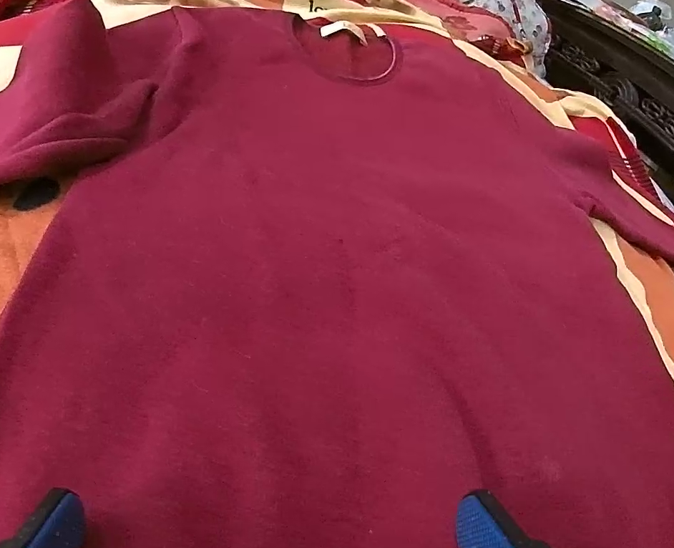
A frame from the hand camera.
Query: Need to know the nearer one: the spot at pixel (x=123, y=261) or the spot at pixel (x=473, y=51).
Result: The spot at pixel (x=123, y=261).
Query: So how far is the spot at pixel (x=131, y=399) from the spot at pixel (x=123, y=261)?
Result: About 0.067 m.
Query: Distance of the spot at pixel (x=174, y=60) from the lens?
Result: About 0.293 m.
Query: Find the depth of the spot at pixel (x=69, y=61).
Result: About 0.207 m.
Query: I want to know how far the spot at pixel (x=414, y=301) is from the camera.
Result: About 0.189 m.
